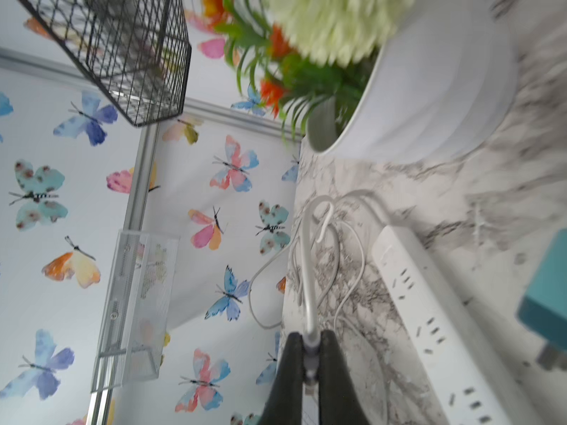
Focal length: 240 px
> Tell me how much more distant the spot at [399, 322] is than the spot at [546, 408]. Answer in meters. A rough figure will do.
0.11m
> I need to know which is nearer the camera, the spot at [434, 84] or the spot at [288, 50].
The spot at [434, 84]
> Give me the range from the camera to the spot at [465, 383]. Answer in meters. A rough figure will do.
0.14m
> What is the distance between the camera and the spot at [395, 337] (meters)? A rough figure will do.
0.23m
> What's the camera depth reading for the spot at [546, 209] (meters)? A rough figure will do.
0.12m
